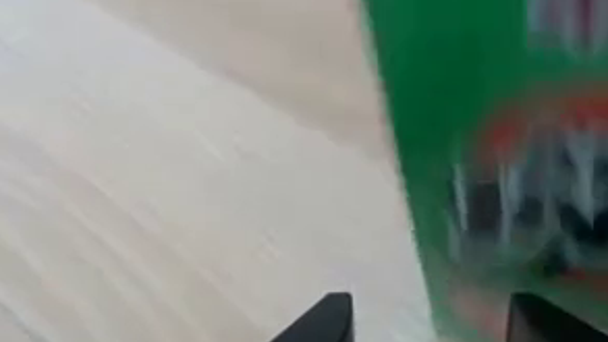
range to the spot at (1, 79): 22.7 cm
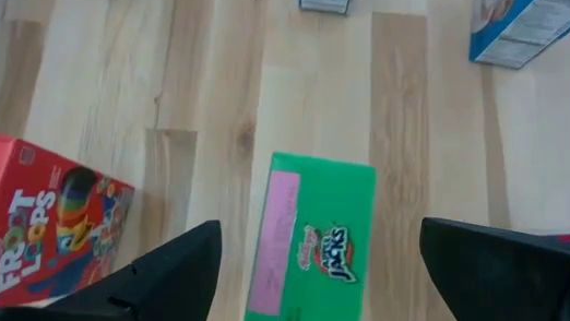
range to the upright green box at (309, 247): 13.3 cm
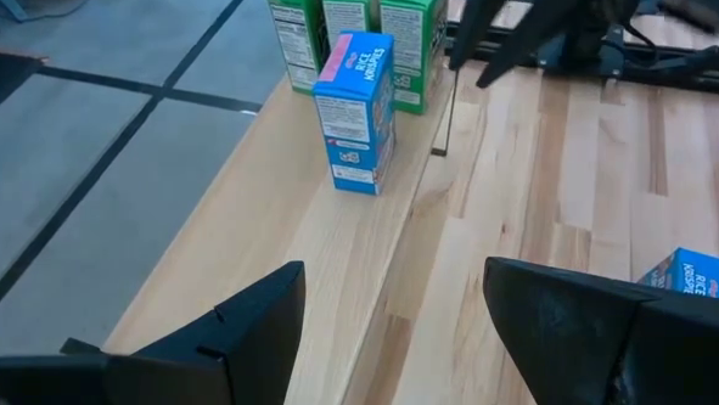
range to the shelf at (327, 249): 34.0 cm
